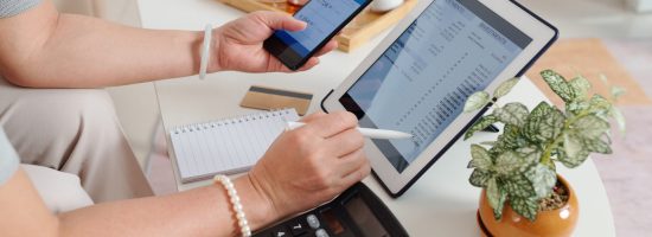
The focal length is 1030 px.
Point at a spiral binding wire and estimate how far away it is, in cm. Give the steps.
Pixel: (230, 121)
Endpoints: (173, 130), (293, 108)
Size in pixels = √((293 − 173)² + (130 − 108)²) = 122 px
Physical size ≈ 14.1 cm
Depth = focal length × physical size / size in pixels = 1030 × 14.1 / 122 = 119.0 cm
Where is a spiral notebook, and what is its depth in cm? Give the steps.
Pixel: (227, 143)
Endpoints: (177, 160), (298, 119)
Size in pixels = √((298 − 177)² + (160 − 119)²) = 128 px
Physical size ≈ 14.5 cm
Depth = focal length × physical size / size in pixels = 1030 × 14.5 / 128 = 116.7 cm
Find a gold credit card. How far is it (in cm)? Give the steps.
Pixel: (276, 100)
Endpoints: (244, 97), (309, 102)
Size in pixels = √((309 − 244)² + (102 − 97)²) = 65 px
Physical size ≈ 7.9 cm
Depth = focal length × physical size / size in pixels = 1030 × 7.9 / 65 = 125.2 cm
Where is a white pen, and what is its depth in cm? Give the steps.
Pixel: (365, 132)
Endpoints: (287, 125), (411, 136)
Size in pixels = √((411 − 287)² + (136 − 125)²) = 124 px
Physical size ≈ 13.4 cm
Depth = focal length × physical size / size in pixels = 1030 × 13.4 / 124 = 111.3 cm
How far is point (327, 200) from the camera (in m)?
1.08
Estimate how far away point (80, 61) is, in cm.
124.6
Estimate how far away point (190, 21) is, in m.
1.41
